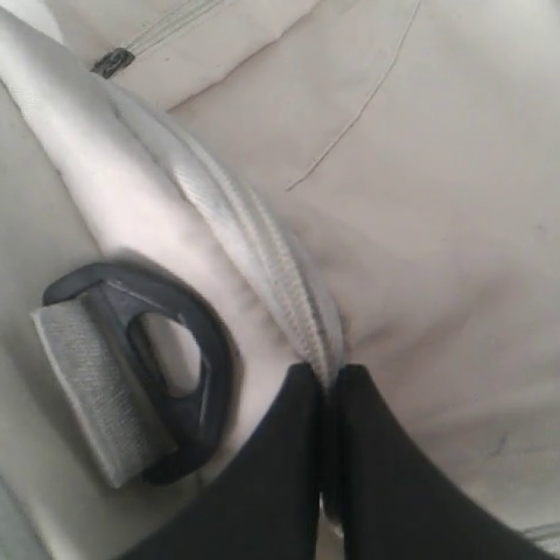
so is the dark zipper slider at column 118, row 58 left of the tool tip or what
yes
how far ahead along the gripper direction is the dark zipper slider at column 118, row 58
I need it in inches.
8.0in
